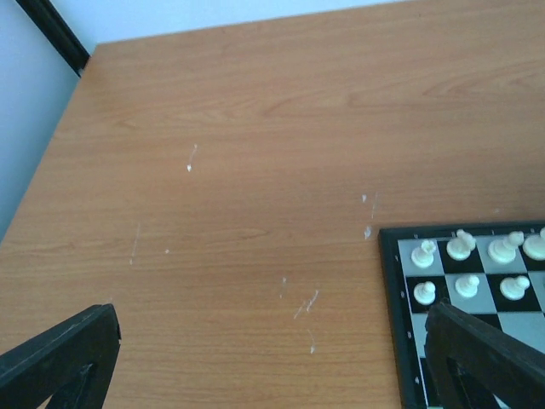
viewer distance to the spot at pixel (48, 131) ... 53 centimetres
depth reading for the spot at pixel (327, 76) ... 44 centimetres
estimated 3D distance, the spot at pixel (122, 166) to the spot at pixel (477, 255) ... 40 centimetres
